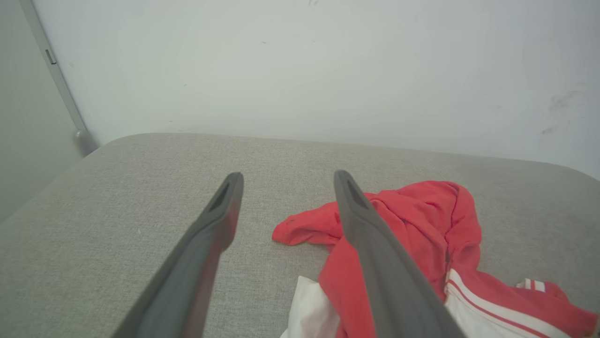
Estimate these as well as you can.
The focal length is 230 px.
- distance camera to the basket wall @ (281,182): No basket wall visible
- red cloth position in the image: (421,220)
